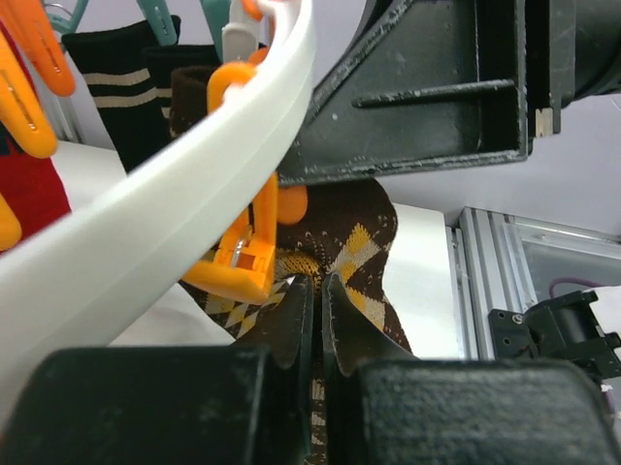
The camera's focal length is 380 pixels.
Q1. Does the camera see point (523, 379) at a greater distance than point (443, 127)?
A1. No.

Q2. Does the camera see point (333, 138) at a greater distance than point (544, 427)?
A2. Yes.

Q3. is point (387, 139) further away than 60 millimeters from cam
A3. Yes.

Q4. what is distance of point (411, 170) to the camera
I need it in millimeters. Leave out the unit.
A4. 121

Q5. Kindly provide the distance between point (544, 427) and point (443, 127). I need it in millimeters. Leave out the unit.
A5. 106

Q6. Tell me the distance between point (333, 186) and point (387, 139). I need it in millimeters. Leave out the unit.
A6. 26

